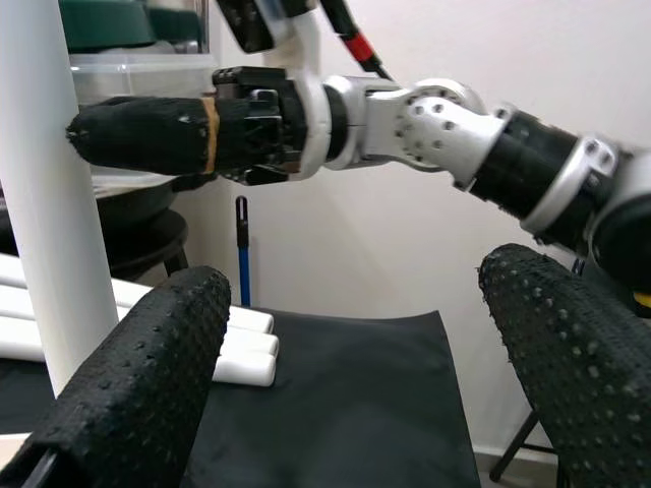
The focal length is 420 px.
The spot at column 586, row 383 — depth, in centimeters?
6.6 cm

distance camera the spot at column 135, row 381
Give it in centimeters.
6.0 cm

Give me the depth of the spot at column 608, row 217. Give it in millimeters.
211 mm

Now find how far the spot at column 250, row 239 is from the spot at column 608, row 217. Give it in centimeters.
71.4 cm

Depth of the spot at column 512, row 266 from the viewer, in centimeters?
9.0 cm

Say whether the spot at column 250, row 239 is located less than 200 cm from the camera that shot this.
yes

